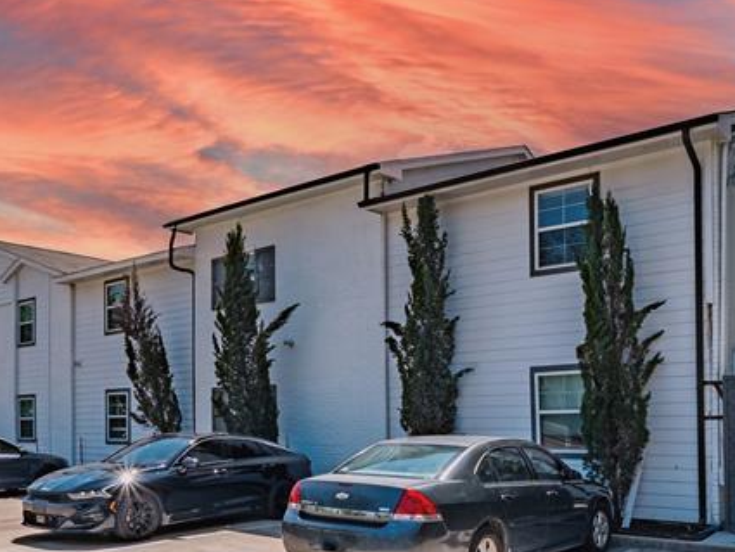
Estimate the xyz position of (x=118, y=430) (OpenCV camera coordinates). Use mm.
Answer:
(-6708, 4157, 21455)

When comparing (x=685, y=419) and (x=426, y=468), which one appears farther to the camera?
(x=685, y=419)

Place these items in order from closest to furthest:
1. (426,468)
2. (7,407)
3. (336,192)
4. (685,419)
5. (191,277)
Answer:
(426,468) < (685,419) < (336,192) < (191,277) < (7,407)

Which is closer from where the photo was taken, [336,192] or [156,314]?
[336,192]

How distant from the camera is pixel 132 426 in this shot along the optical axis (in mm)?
21031

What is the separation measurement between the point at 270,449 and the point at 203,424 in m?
5.59

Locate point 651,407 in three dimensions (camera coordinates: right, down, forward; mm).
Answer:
(4133, 1974, 12207)

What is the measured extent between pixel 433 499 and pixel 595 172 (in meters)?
7.46

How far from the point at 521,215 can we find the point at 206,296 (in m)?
7.95

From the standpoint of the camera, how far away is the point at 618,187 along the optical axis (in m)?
13.1

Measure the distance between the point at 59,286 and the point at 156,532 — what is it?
46.0ft

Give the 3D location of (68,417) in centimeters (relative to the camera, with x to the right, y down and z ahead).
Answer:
(-853, 406, 2269)

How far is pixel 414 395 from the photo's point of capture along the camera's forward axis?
14.0 m

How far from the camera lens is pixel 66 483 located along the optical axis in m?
10.9

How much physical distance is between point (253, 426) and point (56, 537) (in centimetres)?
581

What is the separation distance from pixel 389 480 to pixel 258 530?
16.1 ft

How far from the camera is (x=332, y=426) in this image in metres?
16.2

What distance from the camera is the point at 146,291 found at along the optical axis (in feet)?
70.7

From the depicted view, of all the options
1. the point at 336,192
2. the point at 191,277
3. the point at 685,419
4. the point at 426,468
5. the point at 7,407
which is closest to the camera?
the point at 426,468

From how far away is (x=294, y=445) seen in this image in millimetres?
16856

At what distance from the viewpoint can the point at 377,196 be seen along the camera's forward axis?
51.6 ft

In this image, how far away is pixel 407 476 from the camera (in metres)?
7.78
